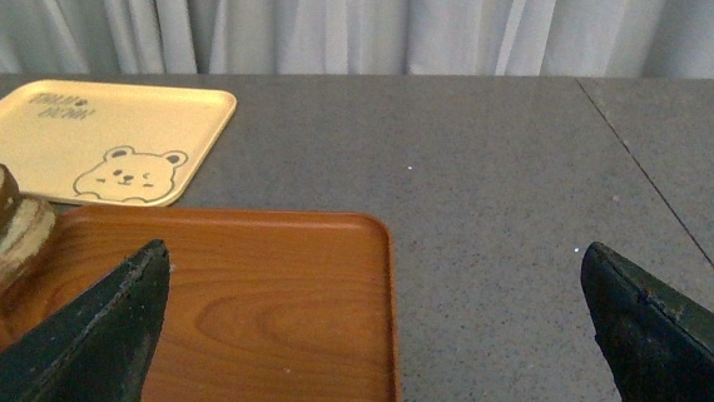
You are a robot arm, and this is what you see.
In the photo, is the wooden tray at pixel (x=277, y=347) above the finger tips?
No.
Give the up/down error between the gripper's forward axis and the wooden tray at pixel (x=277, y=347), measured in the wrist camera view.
Estimate: 22.5 cm down.
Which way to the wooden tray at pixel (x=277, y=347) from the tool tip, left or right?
My answer: left.
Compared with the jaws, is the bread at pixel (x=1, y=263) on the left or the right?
Left for the bread at pixel (x=1, y=263).
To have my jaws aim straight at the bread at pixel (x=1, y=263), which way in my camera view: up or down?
Shift down.
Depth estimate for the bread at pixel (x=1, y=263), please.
Looks like 32.8 cm.
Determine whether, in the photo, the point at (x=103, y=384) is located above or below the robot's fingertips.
In the photo, the point at (x=103, y=384) is below the robot's fingertips.
